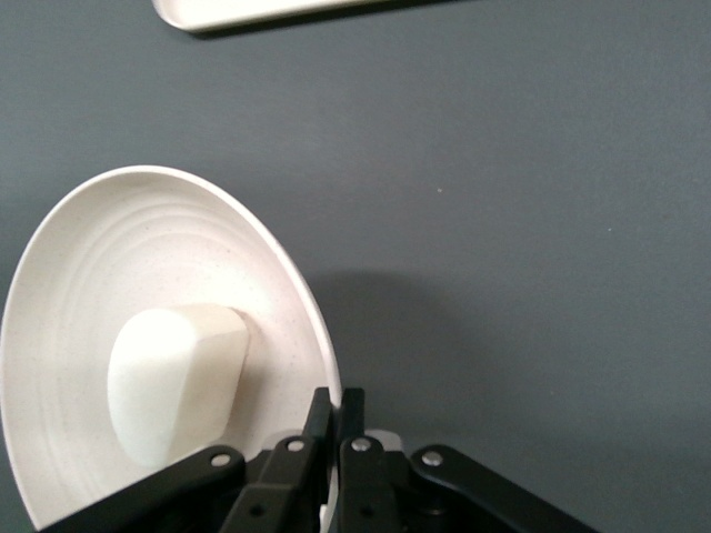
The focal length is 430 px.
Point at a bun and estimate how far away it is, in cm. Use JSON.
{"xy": [172, 379], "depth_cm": 16.2}
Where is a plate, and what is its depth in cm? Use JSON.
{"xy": [167, 245], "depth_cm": 19.2}
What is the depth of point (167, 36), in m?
0.351
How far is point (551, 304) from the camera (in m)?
0.275
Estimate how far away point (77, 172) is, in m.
0.377
